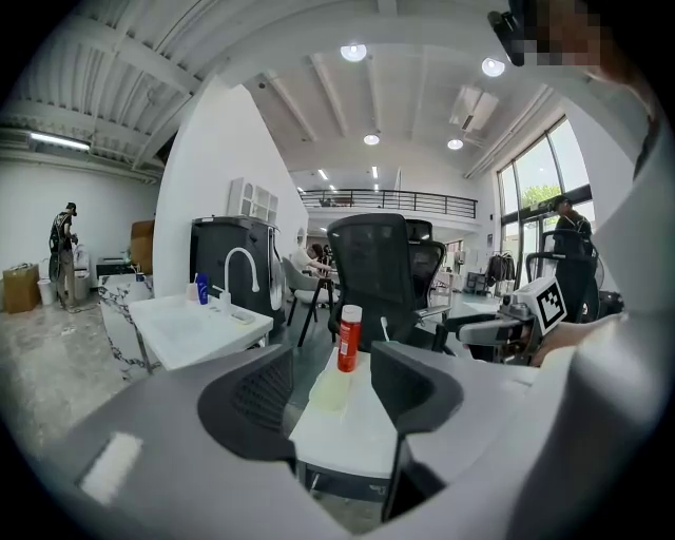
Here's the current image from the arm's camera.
please estimate depth for the red bottle located at (348,339)
(Unit: m) Tell me briefly. 0.44 metres.
please estimate depth for the surface at (250,212)
(Unit: m) Tell me briefly. 2.33 metres.
please estimate depth for the surface at (438,155)
(Unit: m) Tell me briefly. 5.33 metres.
please estimate depth for the surface at (283,232)
(Unit: m) Tell me briefly. 3.58 metres.
